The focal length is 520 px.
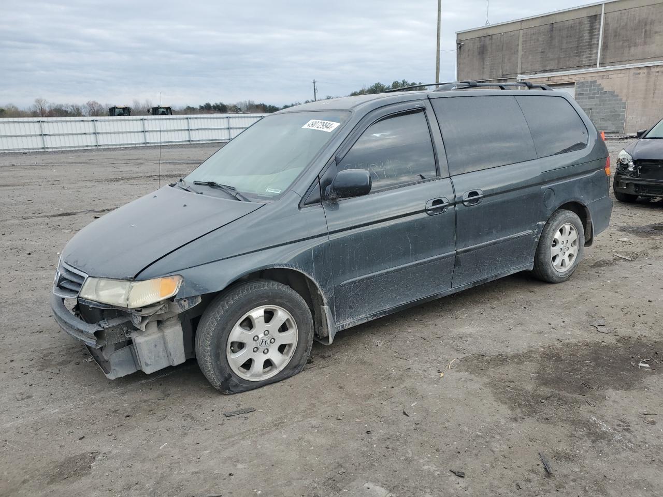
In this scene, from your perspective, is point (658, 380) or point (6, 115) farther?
point (6, 115)

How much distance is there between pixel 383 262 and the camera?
3.85m

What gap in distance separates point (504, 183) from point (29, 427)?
12.8 feet

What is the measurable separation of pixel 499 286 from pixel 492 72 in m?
48.0

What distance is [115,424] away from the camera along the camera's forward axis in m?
3.08

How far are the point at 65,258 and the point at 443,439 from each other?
2.78 m

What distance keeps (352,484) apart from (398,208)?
201 cm

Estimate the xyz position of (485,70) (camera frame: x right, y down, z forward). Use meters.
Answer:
(14.52, -16.82, 49.16)

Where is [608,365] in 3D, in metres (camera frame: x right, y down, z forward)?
(1.93, 0.81, 3.63)

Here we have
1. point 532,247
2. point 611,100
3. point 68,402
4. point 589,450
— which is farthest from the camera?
point 611,100

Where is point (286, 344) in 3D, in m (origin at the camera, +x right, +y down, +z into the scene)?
(-0.30, 0.64, 3.47)

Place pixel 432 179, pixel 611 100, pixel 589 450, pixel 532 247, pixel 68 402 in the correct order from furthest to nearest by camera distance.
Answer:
pixel 611 100
pixel 532 247
pixel 432 179
pixel 68 402
pixel 589 450

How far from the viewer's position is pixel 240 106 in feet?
175

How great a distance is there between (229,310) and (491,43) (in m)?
51.0

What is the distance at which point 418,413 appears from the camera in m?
3.09

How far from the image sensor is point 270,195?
3.60m

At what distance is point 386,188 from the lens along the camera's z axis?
12.7 ft

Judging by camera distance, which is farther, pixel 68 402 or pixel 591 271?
pixel 591 271

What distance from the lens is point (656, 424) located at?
2.92m

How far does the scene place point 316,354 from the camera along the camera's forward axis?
3945 millimetres

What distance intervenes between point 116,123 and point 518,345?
35.9m

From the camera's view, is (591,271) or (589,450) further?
(591,271)

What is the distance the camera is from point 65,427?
120 inches
